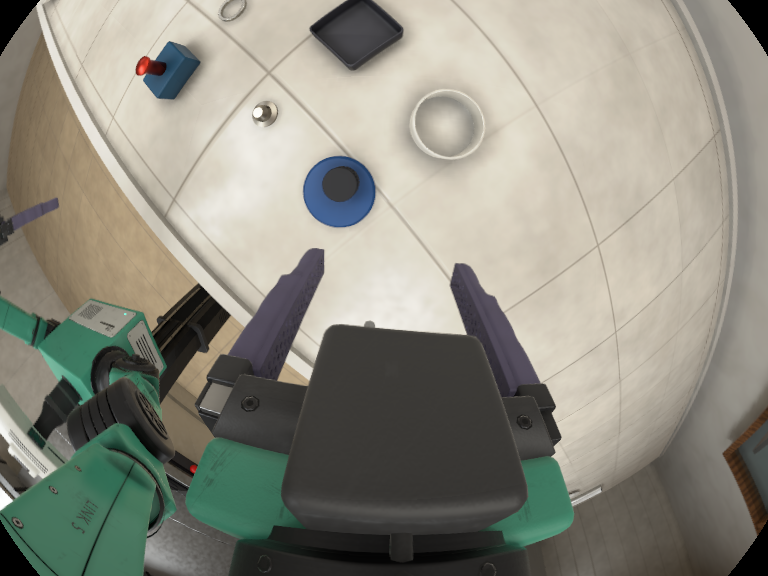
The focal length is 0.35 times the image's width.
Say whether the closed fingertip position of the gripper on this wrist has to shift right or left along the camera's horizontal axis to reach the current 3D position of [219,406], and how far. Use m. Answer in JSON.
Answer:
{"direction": "left", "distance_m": 0.048}

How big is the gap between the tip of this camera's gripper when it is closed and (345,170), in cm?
23.9

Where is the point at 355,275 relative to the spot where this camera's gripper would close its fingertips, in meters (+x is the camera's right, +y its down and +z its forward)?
(-0.053, -0.009, 0.304)

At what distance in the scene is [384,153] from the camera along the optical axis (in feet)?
1.22

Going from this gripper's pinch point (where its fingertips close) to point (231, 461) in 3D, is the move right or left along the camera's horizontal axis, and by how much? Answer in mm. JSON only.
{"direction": "left", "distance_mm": 33}

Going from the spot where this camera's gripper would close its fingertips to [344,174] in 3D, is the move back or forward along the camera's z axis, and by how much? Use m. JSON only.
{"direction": "forward", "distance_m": 0.180}

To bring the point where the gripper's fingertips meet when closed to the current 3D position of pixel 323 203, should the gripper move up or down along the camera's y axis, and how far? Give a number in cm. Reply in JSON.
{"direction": "up", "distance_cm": 11.9}

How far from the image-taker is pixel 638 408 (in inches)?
29.79

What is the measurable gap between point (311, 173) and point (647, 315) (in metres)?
0.90

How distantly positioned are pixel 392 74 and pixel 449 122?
11.2 cm

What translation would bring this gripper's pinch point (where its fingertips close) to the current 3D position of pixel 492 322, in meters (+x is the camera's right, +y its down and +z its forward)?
(0.044, 0.028, -0.058)

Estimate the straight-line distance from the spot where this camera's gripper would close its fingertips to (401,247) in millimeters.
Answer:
283

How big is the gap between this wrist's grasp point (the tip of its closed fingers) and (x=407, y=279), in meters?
0.31

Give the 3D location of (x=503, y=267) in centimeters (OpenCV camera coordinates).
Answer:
(21.6, -3.7, 45.6)

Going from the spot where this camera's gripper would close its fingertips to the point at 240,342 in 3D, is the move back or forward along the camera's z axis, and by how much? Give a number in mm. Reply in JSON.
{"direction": "back", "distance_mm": 84}

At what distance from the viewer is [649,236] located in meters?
0.40

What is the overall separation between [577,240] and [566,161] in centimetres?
15.4

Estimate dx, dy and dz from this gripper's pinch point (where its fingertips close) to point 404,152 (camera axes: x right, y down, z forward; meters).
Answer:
(0.028, -0.190, 0.201)

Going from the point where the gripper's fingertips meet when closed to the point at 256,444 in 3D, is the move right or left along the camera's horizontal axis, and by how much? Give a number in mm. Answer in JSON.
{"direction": "left", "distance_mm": 30}

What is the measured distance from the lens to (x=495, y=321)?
11.1 cm
